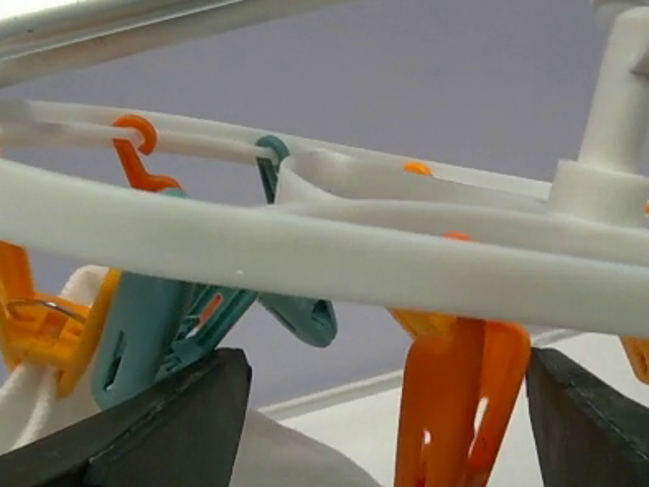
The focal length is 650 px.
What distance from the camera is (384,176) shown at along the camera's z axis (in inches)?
6.93

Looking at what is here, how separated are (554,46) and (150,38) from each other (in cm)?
41.0

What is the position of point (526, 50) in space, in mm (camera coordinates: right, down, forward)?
(154, -148, 486)

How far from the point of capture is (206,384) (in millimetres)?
129

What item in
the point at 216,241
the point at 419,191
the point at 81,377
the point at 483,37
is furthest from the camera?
the point at 483,37

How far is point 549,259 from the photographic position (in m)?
0.100

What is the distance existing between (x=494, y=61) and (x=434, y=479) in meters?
0.426

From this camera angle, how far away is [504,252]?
10.0cm

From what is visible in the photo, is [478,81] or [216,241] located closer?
[216,241]

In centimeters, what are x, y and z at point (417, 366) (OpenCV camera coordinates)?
(1.8, 2.3, 11.9)

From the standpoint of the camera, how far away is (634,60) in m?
0.134

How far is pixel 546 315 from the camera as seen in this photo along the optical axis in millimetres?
100

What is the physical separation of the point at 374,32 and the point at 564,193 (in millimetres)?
360

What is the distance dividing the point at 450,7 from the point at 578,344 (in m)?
0.391

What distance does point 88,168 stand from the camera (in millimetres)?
495

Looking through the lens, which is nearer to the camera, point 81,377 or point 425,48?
point 81,377

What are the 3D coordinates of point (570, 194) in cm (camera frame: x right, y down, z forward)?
(5.4, -1.1, 13.7)

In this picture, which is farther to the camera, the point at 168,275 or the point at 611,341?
the point at 611,341

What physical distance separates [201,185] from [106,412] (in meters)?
0.431

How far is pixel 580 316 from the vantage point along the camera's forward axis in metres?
0.100

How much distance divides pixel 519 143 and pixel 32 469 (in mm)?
511

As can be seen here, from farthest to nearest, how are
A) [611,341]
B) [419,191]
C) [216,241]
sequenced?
[611,341] > [419,191] > [216,241]

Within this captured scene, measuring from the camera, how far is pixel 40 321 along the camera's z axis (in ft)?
0.452
